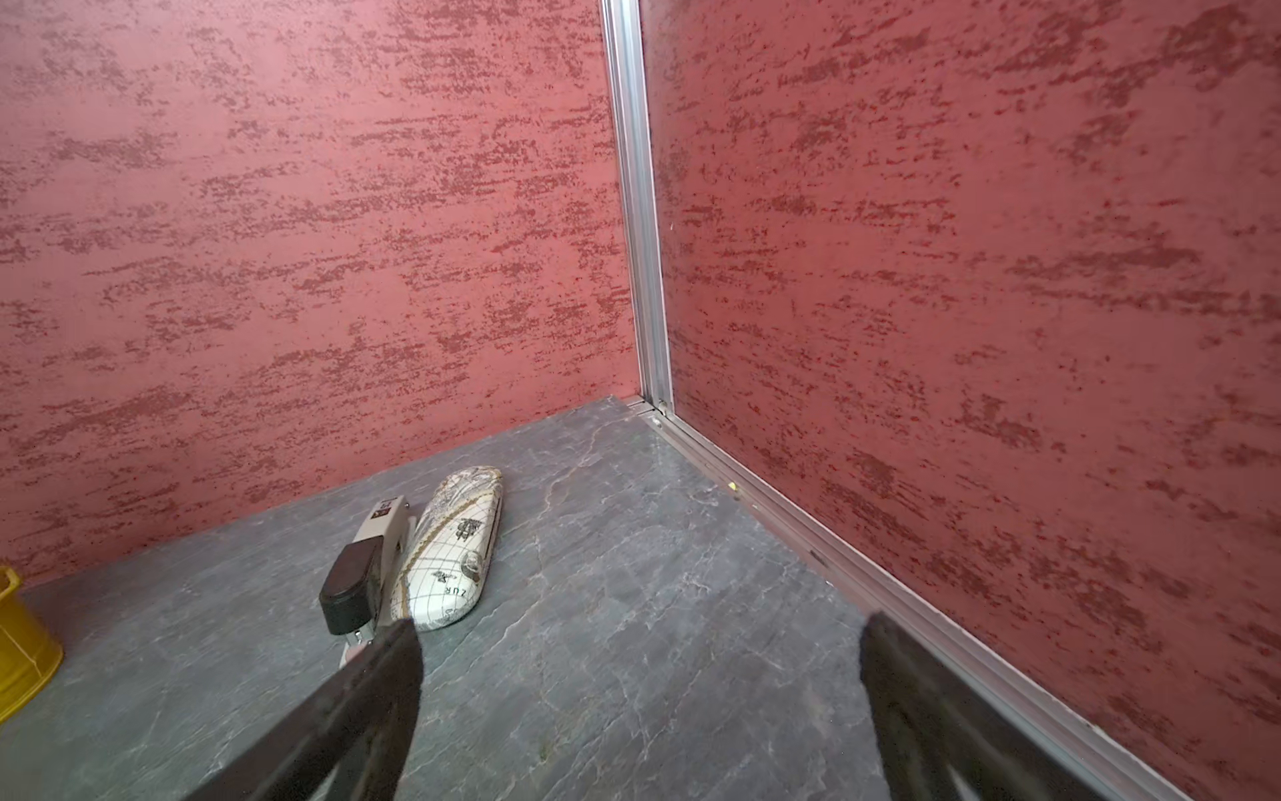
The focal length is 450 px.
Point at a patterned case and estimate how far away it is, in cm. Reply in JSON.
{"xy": [455, 547], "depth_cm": 32.7}
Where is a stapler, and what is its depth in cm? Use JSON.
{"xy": [374, 570], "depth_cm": 29.4}
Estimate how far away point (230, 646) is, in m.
0.32
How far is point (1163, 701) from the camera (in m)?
0.23
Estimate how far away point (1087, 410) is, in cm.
22.4
